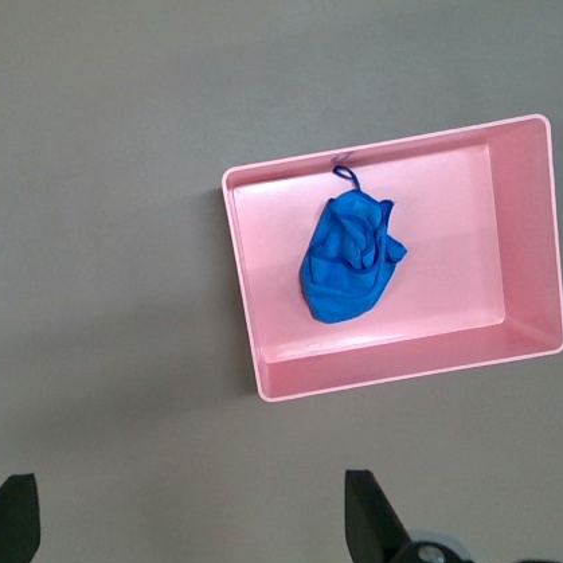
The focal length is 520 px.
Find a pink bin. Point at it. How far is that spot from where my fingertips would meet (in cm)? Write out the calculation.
Where the fingertips would meet: at (191, 481), depth ≈ 16.4 cm
Pink bin: at (472, 297), depth ≈ 62.2 cm
Ahead = object depth - fingertip depth = 62.2 - 16.4 = 45.8 cm
Right of the fingertips ≈ 30.6 cm
Down from the fingertips ≈ -5.3 cm
Total distance = √(ahead² + right² + down²) = √(45.8² + 30.6² + (-5.3)²) = 55.3 cm
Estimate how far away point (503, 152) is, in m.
0.573
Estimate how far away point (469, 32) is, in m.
0.577
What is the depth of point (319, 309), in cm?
60.8
